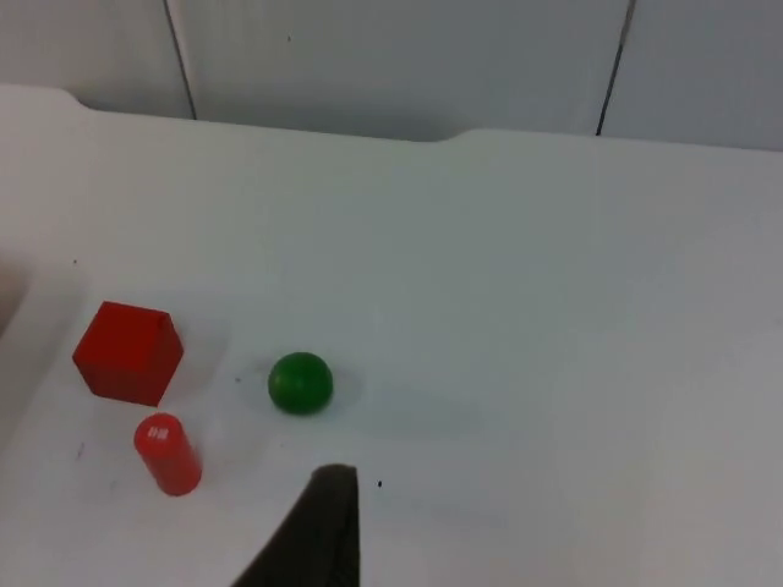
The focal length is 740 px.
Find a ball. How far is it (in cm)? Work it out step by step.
Pixel: (300, 384)
Opposite edges: (267, 383), (333, 383)
Span in the image = 333 - 267 = 66 px
True span ≈ 4.5 cm
Depth = focal length × true span / span in the image = 740 × 4.5 / 66 = 50.5 cm
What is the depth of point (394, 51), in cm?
67.8
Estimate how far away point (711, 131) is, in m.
0.703
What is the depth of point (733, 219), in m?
0.652
